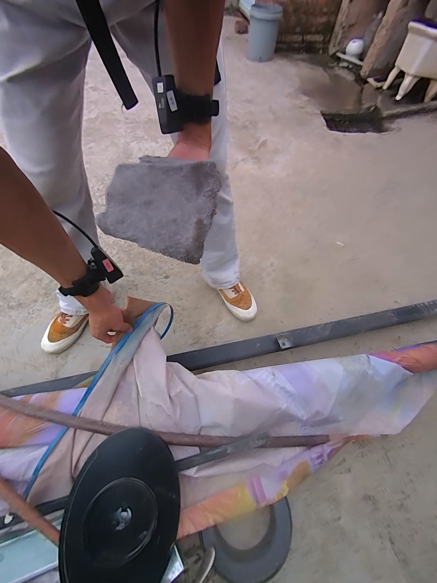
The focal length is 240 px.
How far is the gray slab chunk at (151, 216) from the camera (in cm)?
39.7
